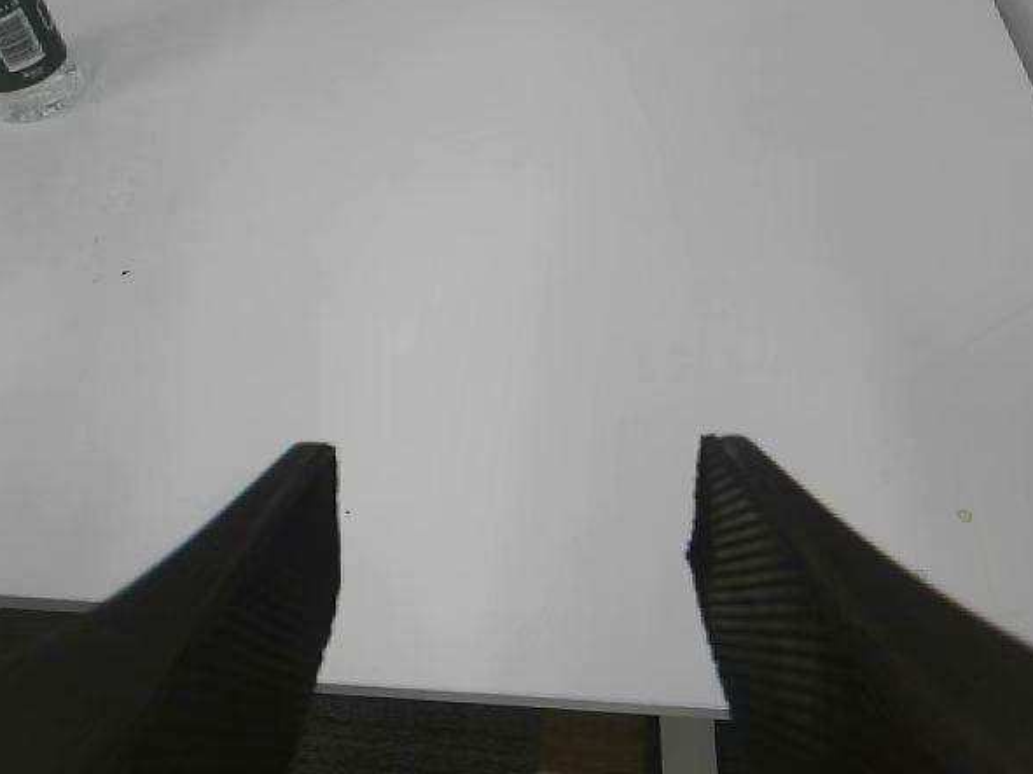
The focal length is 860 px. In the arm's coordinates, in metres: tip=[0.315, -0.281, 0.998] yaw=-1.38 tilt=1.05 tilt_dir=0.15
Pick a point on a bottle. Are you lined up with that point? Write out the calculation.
Bottle: pixel (23, 79)
Spot straight below the gripper: (478, 747)
Offset right in the image ≈ -0.226 m
Offset up in the image ≈ 0.298 m
Image right, in the arm's axes = (cos(yaw), sin(yaw)) = (cos(-1.38), sin(-1.38)) = (0.190, -0.982)
Image up, in the arm's axes = (-sin(yaw), cos(yaw)) = (0.982, 0.190)
Move = offset right × image right + offset up × image up = -0.226 × (0.190, -0.982) + 0.298 × (0.982, 0.190) = (0.250, 0.279) m
New position = tip + move = (0.315, -0.281) + (0.250, 0.279) = (0.565, -0.002) m
Distance to move = √(0.250² + 0.279²) = 0.375 m
Lined up (within 0.02 m)? 0.375 ≥ 0.02, so no
